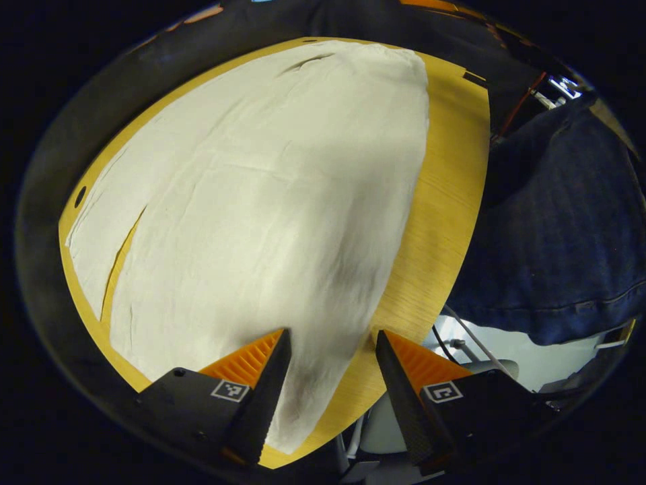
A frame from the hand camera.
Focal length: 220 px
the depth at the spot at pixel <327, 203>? 16.3 cm.
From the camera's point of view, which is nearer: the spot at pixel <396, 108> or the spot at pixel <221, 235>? The spot at pixel <221, 235>.
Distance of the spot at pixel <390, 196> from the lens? 15.9 cm.
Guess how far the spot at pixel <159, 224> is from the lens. 16.3 cm.
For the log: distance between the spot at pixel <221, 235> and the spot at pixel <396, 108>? 25.0 cm.
